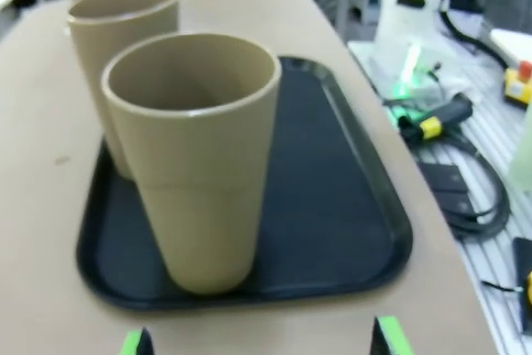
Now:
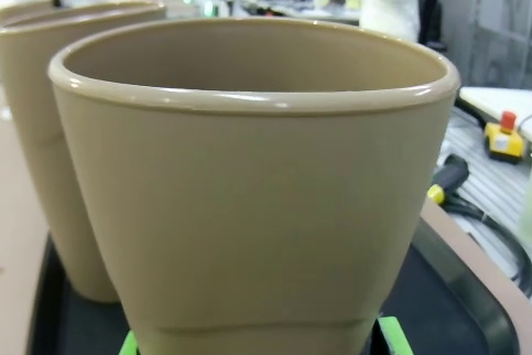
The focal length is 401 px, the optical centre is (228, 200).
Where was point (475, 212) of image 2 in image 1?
[470, 148]
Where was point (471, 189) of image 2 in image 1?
[475, 126]
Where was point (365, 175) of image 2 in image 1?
[197, 139]
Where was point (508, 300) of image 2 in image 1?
[423, 220]
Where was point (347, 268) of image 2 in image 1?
[203, 168]
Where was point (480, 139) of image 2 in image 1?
[500, 82]
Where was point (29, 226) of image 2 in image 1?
[88, 127]
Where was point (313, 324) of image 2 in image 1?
[197, 189]
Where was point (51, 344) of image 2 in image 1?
[99, 206]
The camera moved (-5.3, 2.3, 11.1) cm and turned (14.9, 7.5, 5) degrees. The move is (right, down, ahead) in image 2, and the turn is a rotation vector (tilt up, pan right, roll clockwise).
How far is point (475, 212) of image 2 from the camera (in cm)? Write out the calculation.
Same point in image 1: (470, 148)
Lens distortion: too large to triangulate
Estimated depth ≈ 53.2 cm
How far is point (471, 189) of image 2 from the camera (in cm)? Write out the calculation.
Same point in image 1: (475, 126)
Lens distortion: too large to triangulate
Estimated depth ≈ 60.5 cm
